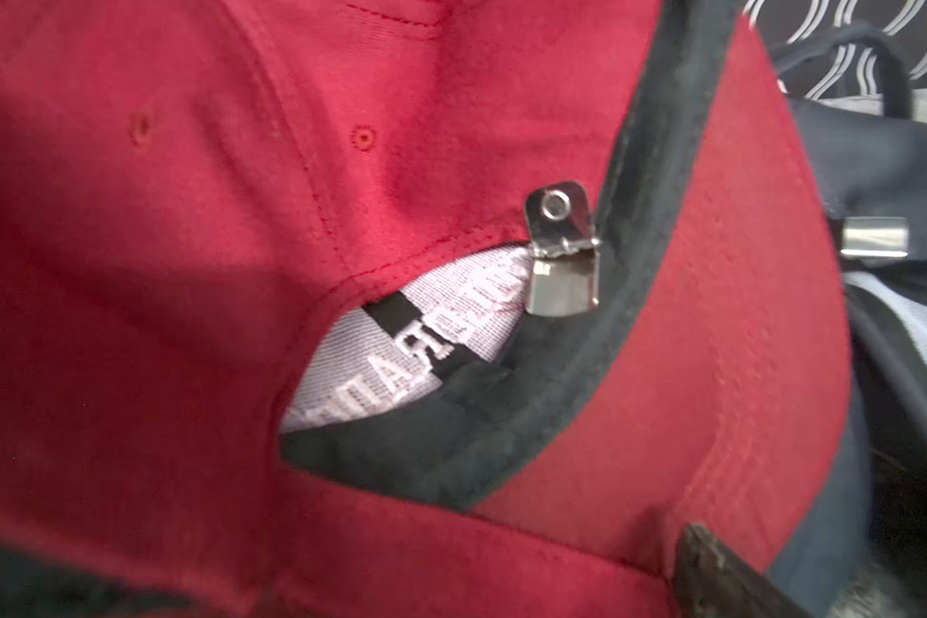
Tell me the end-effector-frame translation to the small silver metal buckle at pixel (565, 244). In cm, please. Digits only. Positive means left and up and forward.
-2.0, 5.9, 3.2
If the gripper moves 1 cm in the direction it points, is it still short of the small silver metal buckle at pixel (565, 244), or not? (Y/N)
Y
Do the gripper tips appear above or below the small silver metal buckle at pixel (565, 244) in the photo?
below
